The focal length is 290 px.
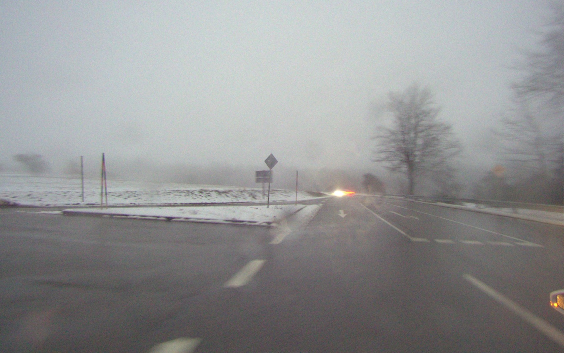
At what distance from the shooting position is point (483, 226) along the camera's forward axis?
410 inches

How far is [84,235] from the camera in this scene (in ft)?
24.9

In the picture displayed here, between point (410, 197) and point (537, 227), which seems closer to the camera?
point (537, 227)

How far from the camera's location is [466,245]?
288 inches

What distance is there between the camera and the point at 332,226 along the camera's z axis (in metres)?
9.82

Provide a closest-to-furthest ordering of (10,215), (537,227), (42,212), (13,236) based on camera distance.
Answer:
(13,236), (537,227), (10,215), (42,212)

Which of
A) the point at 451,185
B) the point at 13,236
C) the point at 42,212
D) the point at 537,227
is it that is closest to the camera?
the point at 13,236

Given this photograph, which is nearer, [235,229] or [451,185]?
[235,229]

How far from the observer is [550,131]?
17.8 meters

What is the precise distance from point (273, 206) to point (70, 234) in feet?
29.0

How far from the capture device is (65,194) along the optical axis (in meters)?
19.8

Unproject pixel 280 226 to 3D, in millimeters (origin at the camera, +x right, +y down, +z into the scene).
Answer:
(-139, 1525, 9599)

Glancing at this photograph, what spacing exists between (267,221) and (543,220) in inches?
474

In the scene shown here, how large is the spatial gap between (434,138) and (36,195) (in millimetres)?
39205

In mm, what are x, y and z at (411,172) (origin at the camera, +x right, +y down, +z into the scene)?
(18236, -899, 41478)

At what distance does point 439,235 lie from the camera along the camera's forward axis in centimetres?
852

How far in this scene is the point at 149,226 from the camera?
29.8 ft

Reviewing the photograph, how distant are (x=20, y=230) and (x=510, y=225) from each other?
16006 mm

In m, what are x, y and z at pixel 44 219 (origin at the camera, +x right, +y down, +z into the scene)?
(-8.53, 1.37, 10.29)

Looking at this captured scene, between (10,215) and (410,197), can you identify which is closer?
(10,215)

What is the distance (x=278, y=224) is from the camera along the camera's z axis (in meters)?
9.84

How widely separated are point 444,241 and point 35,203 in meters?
20.5

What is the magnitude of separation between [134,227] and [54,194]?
15200mm
